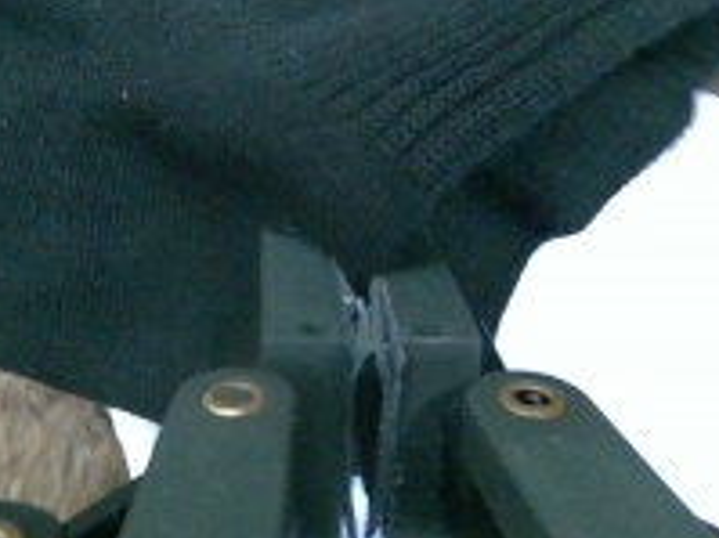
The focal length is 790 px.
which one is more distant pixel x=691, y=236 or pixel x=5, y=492 pixel x=691, y=236
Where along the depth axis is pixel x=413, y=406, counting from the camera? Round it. approx. 3 in
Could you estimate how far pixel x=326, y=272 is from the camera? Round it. approx. 4 in
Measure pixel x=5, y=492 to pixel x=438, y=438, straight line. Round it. approx. 4 in
